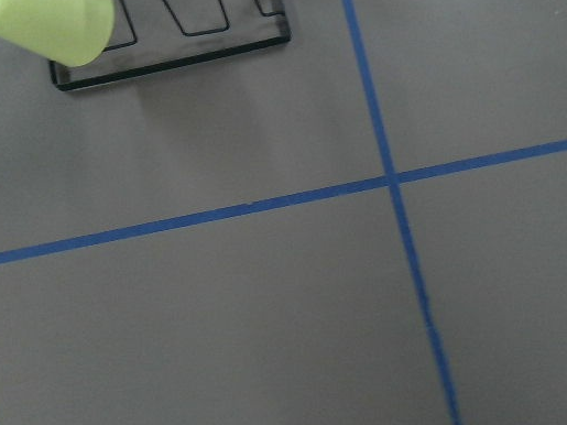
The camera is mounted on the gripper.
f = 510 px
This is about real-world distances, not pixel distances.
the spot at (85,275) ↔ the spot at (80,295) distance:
1.8 centimeters.
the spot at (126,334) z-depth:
45.3 centimeters.
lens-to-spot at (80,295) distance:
45.6 centimeters.
